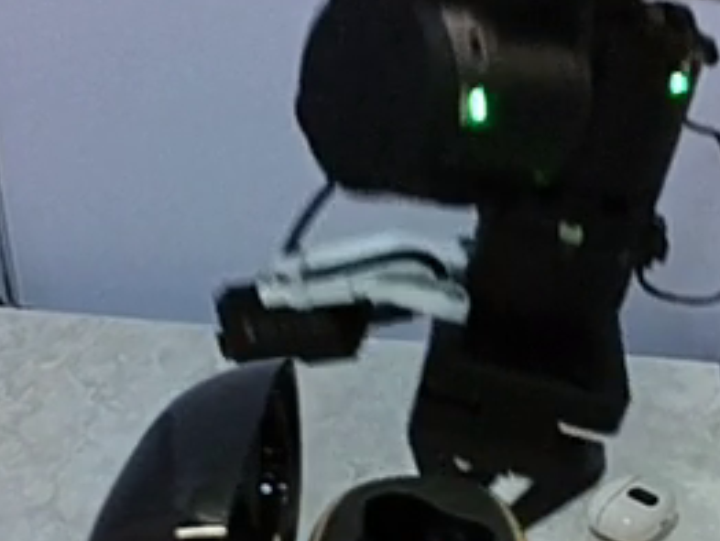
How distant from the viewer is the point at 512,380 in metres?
0.28

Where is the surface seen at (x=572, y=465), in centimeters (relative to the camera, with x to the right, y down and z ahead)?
(6.9, 6.3, 29.2)

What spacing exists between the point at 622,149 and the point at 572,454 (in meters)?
0.10

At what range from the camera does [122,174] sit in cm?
86.9

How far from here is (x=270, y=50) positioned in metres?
0.78

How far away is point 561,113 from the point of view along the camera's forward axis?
0.24 metres

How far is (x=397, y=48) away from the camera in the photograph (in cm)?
22.0

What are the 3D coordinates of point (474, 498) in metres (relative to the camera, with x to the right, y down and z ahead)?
(0.013, 0.026, 0.102)

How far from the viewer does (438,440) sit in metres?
0.30

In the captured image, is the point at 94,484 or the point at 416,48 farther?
the point at 94,484

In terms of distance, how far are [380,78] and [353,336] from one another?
0.12 metres

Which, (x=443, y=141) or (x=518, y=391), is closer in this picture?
(x=443, y=141)

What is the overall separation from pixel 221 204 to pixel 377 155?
63.7 cm

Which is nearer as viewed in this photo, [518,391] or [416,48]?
[416,48]

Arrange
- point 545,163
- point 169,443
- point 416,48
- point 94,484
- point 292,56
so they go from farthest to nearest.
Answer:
point 292,56
point 94,484
point 545,163
point 416,48
point 169,443

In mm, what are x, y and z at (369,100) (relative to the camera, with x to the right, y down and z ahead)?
(2, -42, 229)

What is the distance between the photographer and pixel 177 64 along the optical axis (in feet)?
2.66

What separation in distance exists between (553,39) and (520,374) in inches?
4.07

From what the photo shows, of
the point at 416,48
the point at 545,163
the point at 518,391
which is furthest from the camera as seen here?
the point at 518,391

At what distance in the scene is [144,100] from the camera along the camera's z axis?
83.3cm

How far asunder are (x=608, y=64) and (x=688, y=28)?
0.04 metres

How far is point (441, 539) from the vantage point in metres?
0.10

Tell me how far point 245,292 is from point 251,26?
50.8 cm
